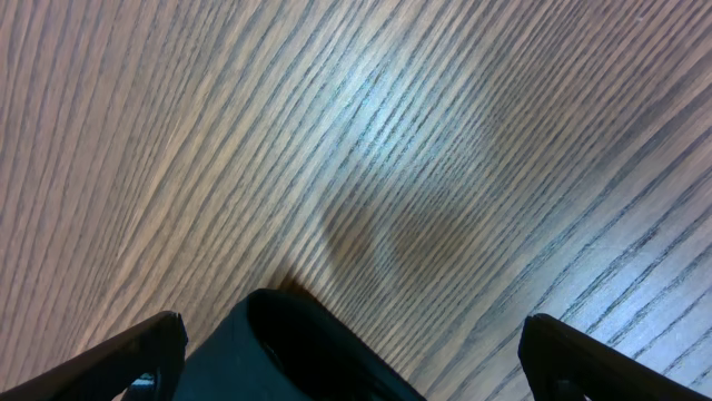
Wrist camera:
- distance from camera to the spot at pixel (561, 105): 134 mm
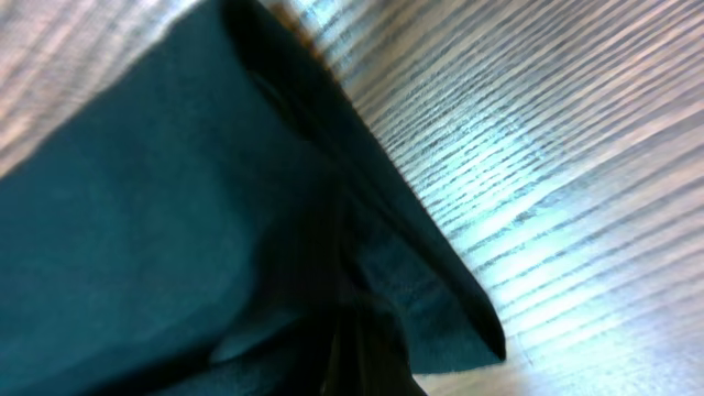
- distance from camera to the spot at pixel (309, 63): 96 mm
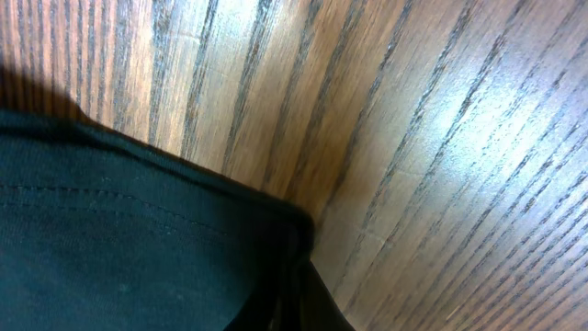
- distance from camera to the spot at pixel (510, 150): 73 mm
